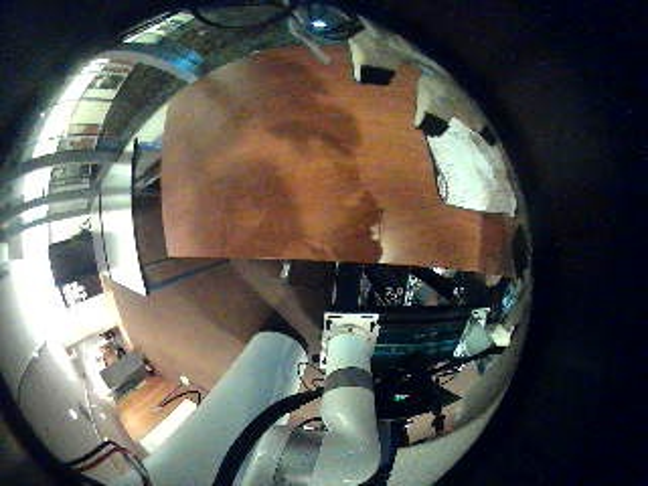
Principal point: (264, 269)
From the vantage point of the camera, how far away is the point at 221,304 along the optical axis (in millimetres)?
1414

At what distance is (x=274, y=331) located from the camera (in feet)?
4.029

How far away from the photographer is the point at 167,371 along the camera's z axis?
9.843 ft

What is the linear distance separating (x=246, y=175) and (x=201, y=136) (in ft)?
0.639

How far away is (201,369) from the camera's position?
2041 mm

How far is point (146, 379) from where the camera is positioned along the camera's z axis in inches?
132.25

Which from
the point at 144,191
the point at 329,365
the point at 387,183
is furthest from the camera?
the point at 144,191

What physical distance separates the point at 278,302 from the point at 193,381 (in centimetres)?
278.7

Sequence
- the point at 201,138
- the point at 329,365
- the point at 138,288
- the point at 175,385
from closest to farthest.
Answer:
the point at 329,365 < the point at 201,138 < the point at 138,288 < the point at 175,385

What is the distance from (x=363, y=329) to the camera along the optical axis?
0.976 ft

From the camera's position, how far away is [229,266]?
1256 mm

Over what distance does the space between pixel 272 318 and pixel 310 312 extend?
32.9 centimetres

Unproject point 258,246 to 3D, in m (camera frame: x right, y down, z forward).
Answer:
(-0.012, -0.048, 0.308)

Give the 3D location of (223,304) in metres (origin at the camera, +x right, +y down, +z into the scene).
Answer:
(-0.383, 0.339, 1.404)

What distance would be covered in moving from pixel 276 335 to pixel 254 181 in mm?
1081

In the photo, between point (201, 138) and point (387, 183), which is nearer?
point (387, 183)

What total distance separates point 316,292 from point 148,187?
1.783 m

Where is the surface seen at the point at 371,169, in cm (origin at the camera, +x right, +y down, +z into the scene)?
(18.0, -16.8, 18.8)

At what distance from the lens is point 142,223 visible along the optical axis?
1687mm

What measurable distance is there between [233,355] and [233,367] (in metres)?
0.807

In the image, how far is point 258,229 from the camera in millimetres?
299

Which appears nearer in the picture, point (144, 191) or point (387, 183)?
point (387, 183)

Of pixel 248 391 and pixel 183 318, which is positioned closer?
pixel 248 391
